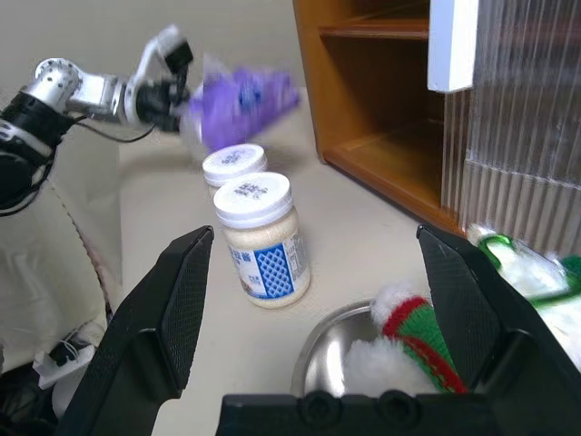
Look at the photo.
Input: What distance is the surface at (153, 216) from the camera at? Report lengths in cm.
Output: About 45.3 cm.
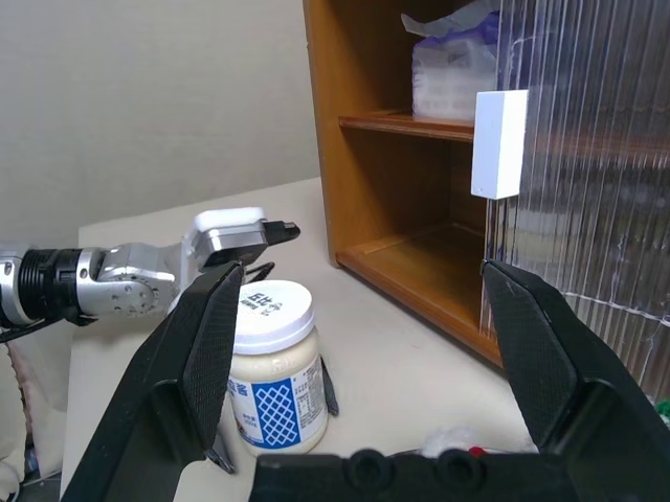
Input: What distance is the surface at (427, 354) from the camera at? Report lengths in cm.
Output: About 32.4 cm.
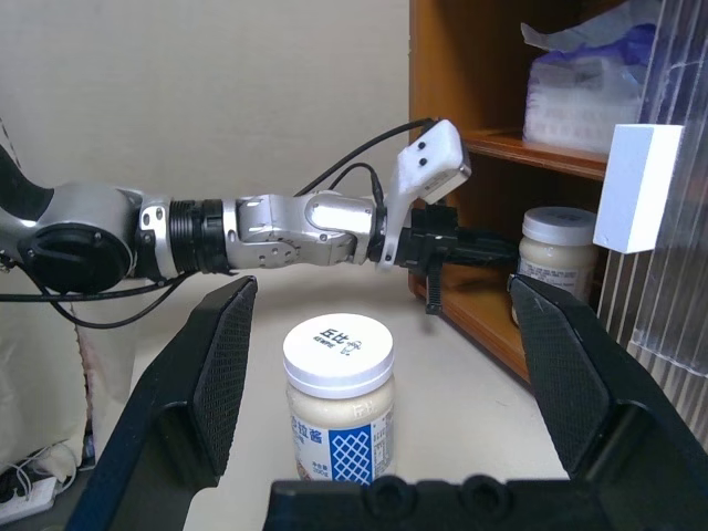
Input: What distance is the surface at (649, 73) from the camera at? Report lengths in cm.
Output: About 19.8 cm.
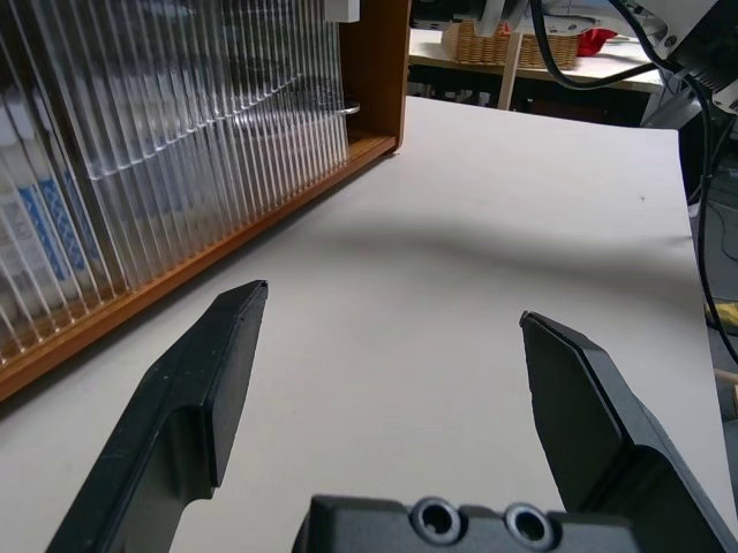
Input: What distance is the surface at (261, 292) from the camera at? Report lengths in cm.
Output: About 10.1 cm.
